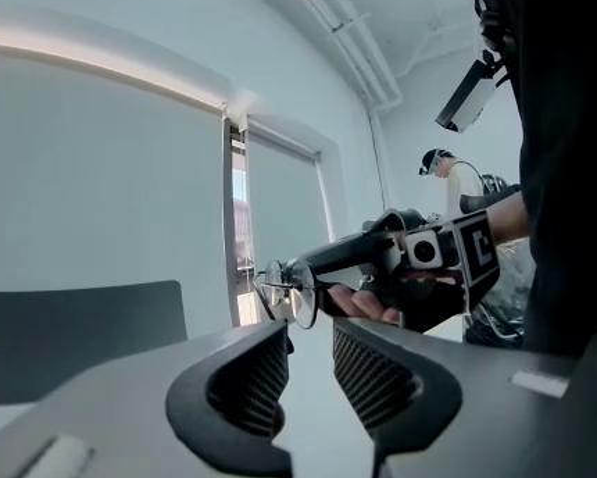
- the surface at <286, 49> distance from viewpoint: 97.7 centimeters
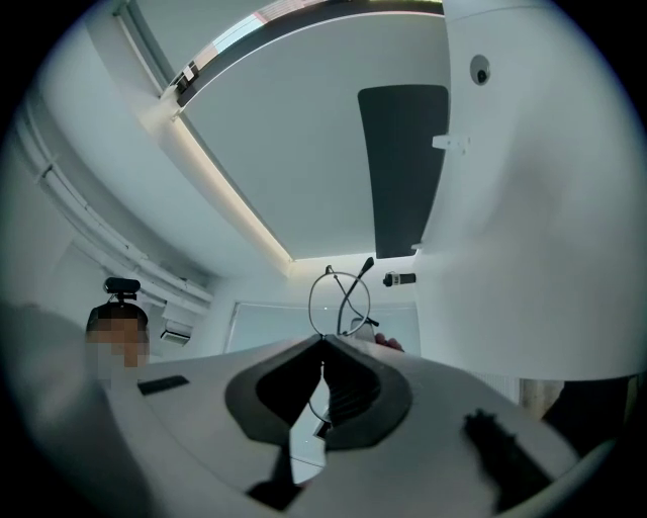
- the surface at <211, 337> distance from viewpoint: 127.3 centimeters
